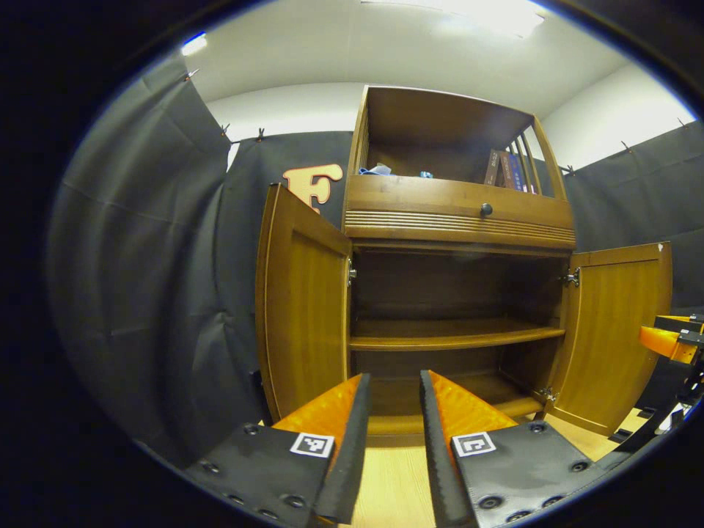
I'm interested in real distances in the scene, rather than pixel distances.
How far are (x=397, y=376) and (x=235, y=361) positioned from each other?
696 millimetres

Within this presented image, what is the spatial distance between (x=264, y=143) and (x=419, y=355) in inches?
53.22

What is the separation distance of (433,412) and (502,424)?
0.113 feet

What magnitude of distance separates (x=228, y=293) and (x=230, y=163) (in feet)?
2.407

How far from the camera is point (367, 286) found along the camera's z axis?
751mm

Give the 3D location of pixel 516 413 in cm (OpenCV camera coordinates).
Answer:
(42.1, 47.4, 39.1)

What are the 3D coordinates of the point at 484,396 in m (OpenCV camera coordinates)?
(0.392, 0.478, 0.536)

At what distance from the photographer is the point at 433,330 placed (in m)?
0.549

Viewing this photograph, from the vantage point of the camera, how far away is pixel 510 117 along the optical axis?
51.7 centimetres

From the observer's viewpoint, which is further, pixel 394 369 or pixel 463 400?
pixel 394 369

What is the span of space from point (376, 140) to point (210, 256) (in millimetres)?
864

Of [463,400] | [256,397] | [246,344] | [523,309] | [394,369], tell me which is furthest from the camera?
[246,344]

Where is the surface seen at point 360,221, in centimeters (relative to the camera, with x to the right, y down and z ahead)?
(1.5, -9.1, 43.9)

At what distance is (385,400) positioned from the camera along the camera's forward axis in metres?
0.615

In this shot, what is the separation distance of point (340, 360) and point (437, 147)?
92.1 centimetres

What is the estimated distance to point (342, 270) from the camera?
15.62 inches

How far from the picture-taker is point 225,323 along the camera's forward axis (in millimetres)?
877

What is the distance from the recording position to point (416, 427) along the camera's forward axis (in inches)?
17.59

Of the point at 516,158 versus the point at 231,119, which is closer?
the point at 516,158

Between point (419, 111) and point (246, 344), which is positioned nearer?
point (419, 111)

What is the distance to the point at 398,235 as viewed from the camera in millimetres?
428

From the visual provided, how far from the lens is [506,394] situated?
513 millimetres

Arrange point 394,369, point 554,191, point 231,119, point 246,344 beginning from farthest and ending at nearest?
point 231,119 > point 246,344 > point 394,369 > point 554,191
